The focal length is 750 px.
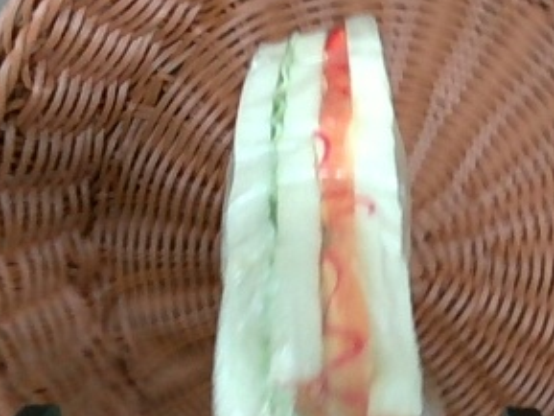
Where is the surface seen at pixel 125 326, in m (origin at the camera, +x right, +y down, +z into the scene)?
(-0.059, 0.046, 0.299)

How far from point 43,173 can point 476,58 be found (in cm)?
16.3

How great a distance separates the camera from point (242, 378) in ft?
0.590

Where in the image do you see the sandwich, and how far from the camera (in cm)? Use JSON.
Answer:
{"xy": [313, 255], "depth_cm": 19.6}

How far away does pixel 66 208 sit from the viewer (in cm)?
28.7

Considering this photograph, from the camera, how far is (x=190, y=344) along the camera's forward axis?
0.297 m

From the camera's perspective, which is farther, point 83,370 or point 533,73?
point 83,370

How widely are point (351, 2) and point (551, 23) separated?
2.96 inches

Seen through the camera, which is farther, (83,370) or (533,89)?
(83,370)

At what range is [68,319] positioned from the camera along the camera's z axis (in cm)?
29.0

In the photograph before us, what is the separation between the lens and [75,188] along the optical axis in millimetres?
285

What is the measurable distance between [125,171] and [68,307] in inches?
2.20

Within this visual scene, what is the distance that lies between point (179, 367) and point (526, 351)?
0.136m

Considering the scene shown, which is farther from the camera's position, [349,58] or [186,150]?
[186,150]

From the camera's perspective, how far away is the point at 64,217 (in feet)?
0.941

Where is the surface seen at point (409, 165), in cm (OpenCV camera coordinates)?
(4.9, -1.6, 27.4)

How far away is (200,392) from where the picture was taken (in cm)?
30.0

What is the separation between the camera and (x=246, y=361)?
0.598 feet
